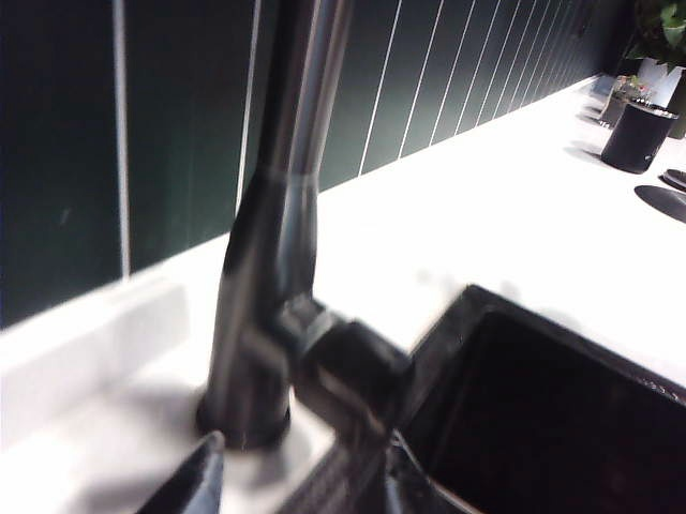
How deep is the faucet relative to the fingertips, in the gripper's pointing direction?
3.6 inches
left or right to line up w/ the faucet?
left
